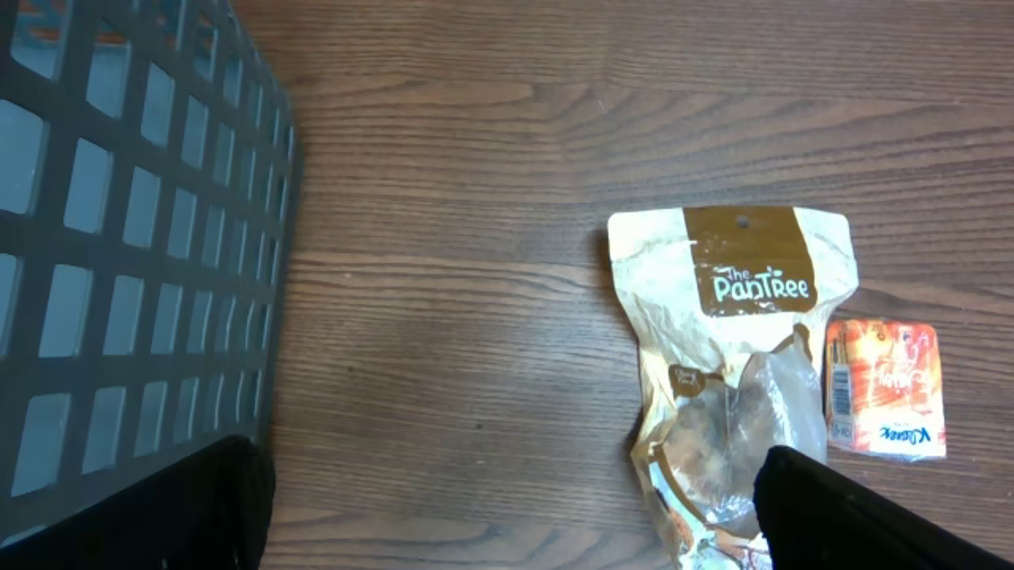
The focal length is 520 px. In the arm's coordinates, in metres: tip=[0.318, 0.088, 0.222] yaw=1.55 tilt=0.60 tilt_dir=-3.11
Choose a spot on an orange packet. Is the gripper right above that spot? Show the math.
Orange packet: at (881, 374)
Spot straight below the gripper: (518, 393)
Gap right in the image ≈ 0.207 m
Gap up in the image ≈ 0.015 m
Image right, in the arm's axes = (cos(yaw), sin(yaw)) = (cos(1.55), sin(1.55)) = (0.021, 1.000)
Image up, in the arm's axes = (-sin(yaw), cos(yaw)) = (-1.000, 0.021)
Move = gap right * image right + gap up * image up = 0.207 * (0.021, 1.000) + 0.015 * (-1.000, 0.021) = (-0.011, 0.207) m
Goal = tip + move = (0.318, 0.088) + (-0.011, 0.207) = (0.307, 0.295) m
Length of the move = sqrt((-0.011)^2 + 0.207^2) = 0.207 m
Lined up (within 0.02 m)? 0.207 >= 0.02, so no
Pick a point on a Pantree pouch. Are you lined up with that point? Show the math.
Pantree pouch: at (734, 276)
Spot straight below the gripper: (518, 393)
Gap right in the image ≈ 0.118 m
Gap up in the image ≈ 0.067 m
Image right, in the arm's axes = (cos(yaw), sin(yaw)) = (cos(1.55), sin(1.55)) = (0.021, 1.000)
Image up, in the arm's axes = (-sin(yaw), cos(yaw)) = (-1.000, 0.021)
Move = gap right * image right + gap up * image up = 0.118 * (0.021, 1.000) + 0.067 * (-1.000, 0.021) = (-0.065, 0.119) m
Goal = tip + move = (0.318, 0.088) + (-0.065, 0.119) = (0.253, 0.207) m
Length of the move = sqrt((-0.065)^2 + 0.119^2) = 0.136 m
Lined up (within 0.02 m)? 0.136 >= 0.02, so no
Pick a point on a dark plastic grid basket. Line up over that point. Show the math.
Dark plastic grid basket: at (152, 157)
Spot straight below the gripper: (518, 393)
Gap right in the image ≈ -0.126 m
Gap up in the image ≈ 0.087 m
Image right, in the arm's axes = (cos(yaw), sin(yaw)) = (cos(1.55), sin(1.55)) = (0.021, 1.000)
Image up, in the arm's axes = (-sin(yaw), cos(yaw)) = (-1.000, 0.021)
Move = gap right * image right + gap up * image up = -0.126 * (0.021, 1.000) + 0.087 * (-1.000, 0.021) = (-0.090, -0.124) m
Goal = tip + move = (0.318, 0.088) + (-0.090, -0.124) = (0.228, -0.036) m
Length of the move = sqrt((-0.090)^2 + (-0.124)^2) = 0.153 m
Lined up to begin with (within 0.02 m)? 0.153 >= 0.02, so no
